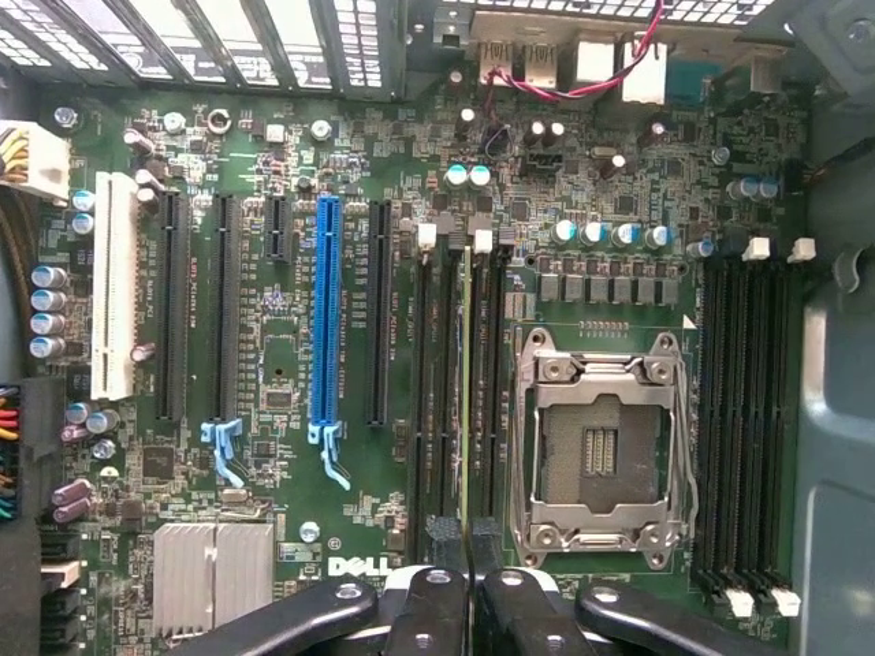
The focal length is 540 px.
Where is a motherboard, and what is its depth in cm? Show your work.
Position in the image: (360, 324)
Endpoints: (42, 368), (780, 354)
Size in the image = sqrt((780 - 42)^2 + (368 - 354)^2) = 738 px
Physical size: about 30.6 cm
Depth = focal length * physical size / size in the image = 540 * 30.6 / 738 = 22.4 cm
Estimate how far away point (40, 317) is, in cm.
20.5
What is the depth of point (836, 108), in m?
0.215
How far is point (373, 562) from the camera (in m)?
0.223
